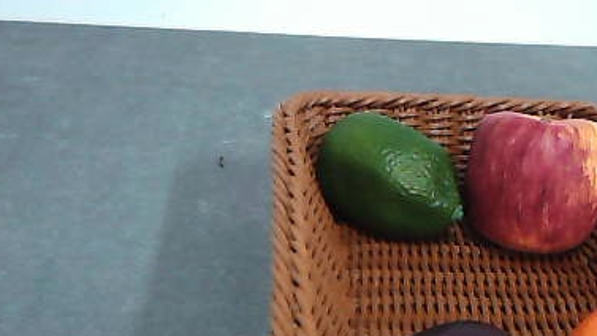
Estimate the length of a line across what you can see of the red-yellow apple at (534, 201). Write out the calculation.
Actual size ≈ 6.4 cm
Edges: (530, 251), (543, 119)
Size in pixels = sqrt((543 - 530)^2 + (251 - 119)^2) = 133 px
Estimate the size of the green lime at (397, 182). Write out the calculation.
Actual size ≈ 8.1 cm
Edges: (322, 145), (462, 215)
Size in pixels = sqrt((462 - 322)^2 + (215 - 145)^2) = 157 px
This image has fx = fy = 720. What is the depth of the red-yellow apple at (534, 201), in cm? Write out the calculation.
Distance = focal length * actual size / size in pixels = 720 * 6.4 / 133 = 34.6 cm
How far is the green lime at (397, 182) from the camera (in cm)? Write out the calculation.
Distance = focal length * actual size / size in pixels = 720 * 8.1 / 157 = 37.1 cm
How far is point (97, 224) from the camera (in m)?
0.395
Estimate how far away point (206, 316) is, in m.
0.335
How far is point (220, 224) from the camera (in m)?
0.405
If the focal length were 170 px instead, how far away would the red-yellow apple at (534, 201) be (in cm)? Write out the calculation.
Distance = focal length * actual size / size in pixels = 170 * 6.4 / 133 = 8.2 cm
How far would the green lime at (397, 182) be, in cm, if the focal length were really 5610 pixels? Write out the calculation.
Distance = focal length * actual size / size in pixels = 5610 * 8.1 / 157 = 289.4 cm
